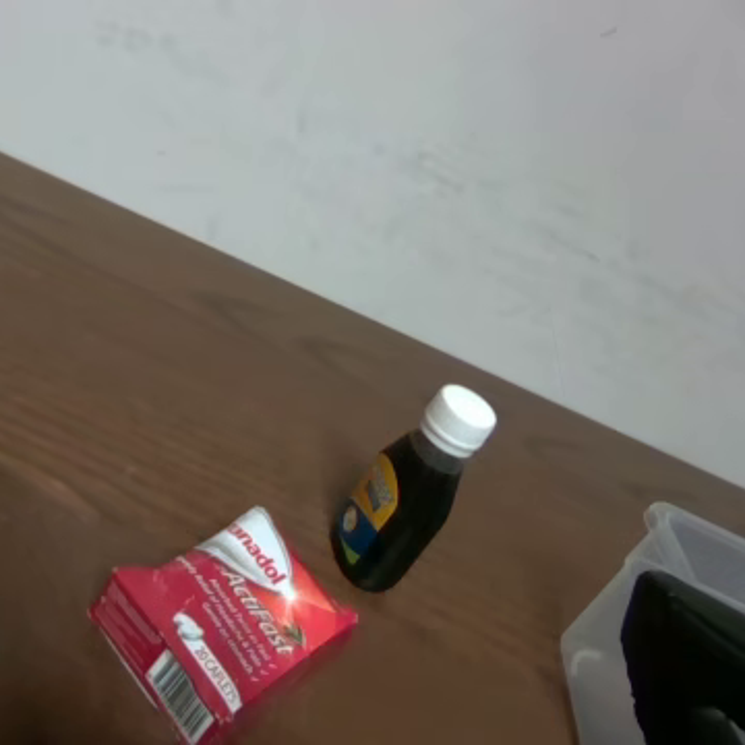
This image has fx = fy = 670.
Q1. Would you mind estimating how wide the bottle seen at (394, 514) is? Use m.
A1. 0.042 m

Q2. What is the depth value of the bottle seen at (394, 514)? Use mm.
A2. 324 mm

